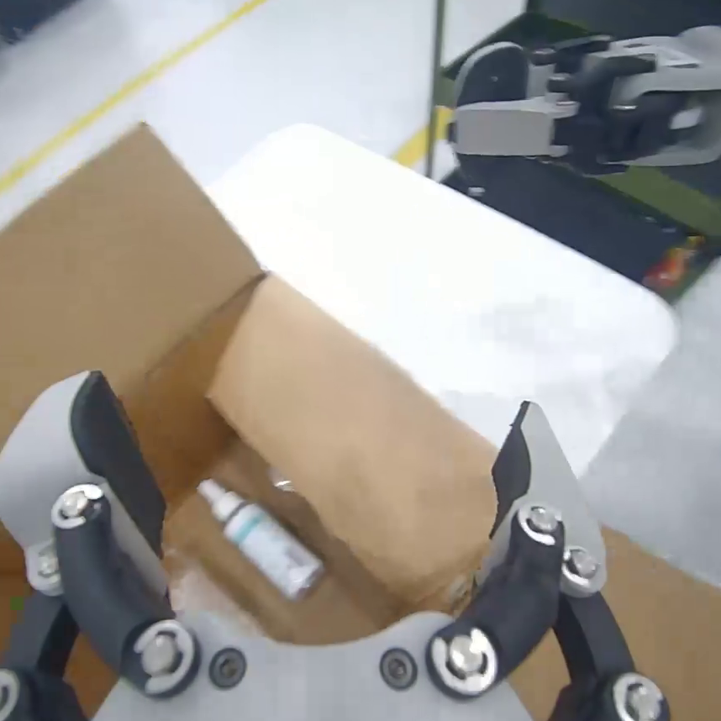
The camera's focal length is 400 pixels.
The real-world width of the spray bottle located at (266, 539) is close to 41 millimeters.
The camera is separated from the spray bottle located at (266, 539) by 349 millimeters.
